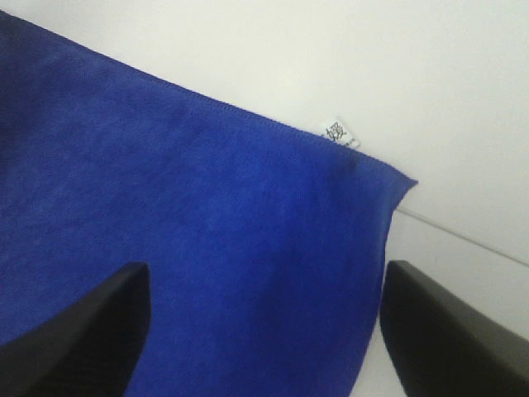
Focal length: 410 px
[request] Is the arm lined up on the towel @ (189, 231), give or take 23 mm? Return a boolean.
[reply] False
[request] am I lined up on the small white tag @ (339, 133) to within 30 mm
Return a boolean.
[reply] False
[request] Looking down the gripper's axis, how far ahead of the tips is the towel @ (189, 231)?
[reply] 114 mm
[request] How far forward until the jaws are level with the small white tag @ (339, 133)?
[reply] 147 mm
